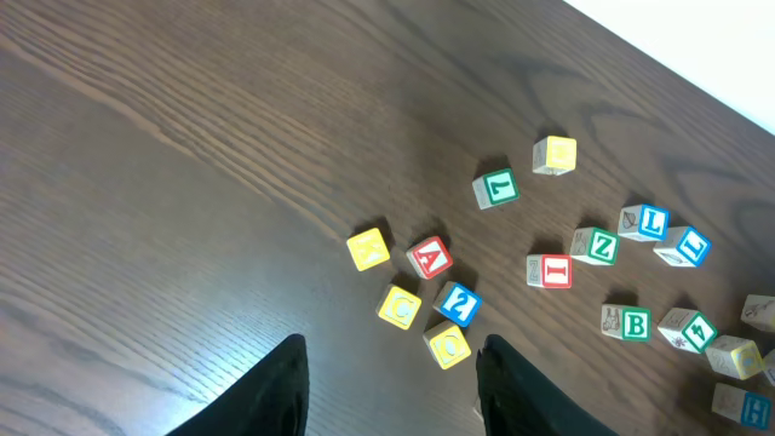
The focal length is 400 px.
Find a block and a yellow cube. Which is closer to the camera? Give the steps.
Block: pixel (682, 250), depth ~ 38.6 cm
Yellow cube: pixel (367, 246), depth ~ 34.9 cm
Comparison: 34.9 < 38.6
Closer to the camera: yellow cube
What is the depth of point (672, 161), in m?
0.428
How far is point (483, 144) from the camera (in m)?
0.403
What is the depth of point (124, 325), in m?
0.346
